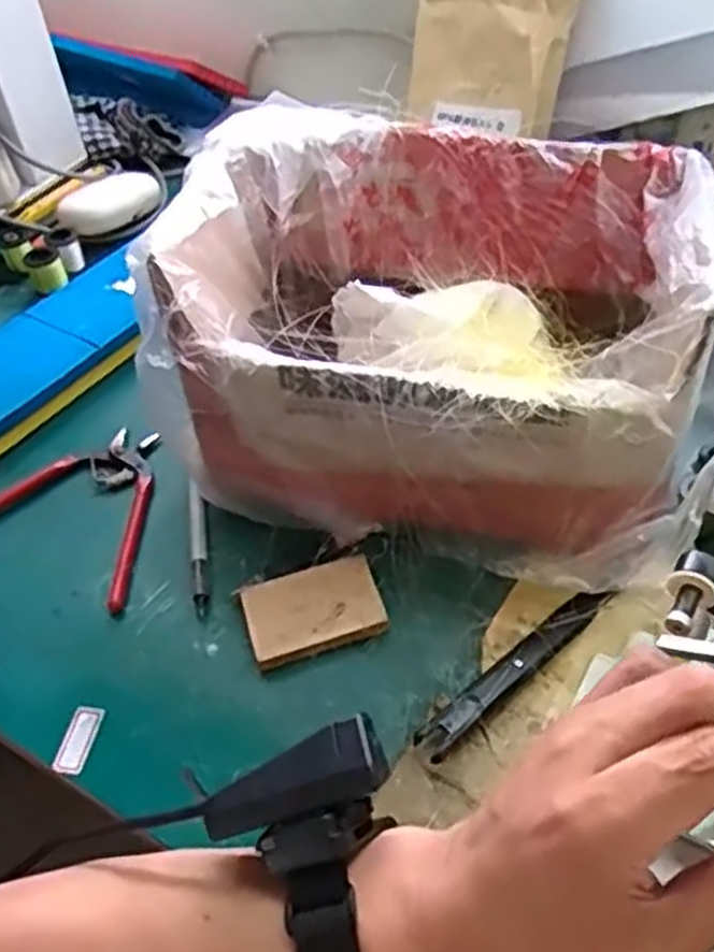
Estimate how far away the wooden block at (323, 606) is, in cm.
46.9
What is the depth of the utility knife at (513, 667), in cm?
44.6
